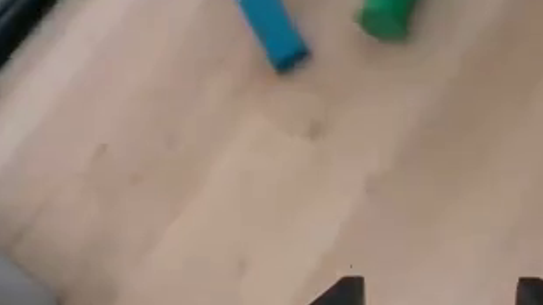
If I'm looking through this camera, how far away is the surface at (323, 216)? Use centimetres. Roughly 32.0 centimetres.
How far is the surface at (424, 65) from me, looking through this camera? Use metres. Roughly 0.332 metres.
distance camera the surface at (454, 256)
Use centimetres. Roughly 28.0 centimetres.
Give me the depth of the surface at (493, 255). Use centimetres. Roughly 27.2 centimetres.
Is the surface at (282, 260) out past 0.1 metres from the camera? Yes.
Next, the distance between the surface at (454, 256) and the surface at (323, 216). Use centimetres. Roughly 7.8 centimetres.
